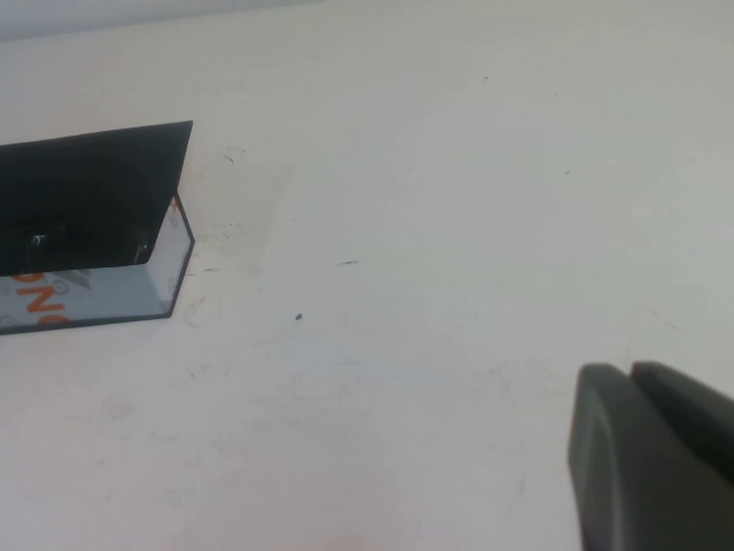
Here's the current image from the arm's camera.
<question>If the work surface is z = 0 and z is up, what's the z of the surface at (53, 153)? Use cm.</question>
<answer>~4.9 cm</answer>
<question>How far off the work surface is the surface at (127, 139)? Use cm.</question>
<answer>~4.9 cm</answer>
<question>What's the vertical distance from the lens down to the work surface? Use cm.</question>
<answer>~23.7 cm</answer>
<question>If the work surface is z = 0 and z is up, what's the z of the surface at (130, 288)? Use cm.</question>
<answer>~2.2 cm</answer>
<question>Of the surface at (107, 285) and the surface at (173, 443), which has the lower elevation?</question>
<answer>The surface at (173, 443)</answer>
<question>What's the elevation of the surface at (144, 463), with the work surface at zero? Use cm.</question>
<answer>~0.0 cm</answer>
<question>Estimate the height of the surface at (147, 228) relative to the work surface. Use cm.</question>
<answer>~3.7 cm</answer>
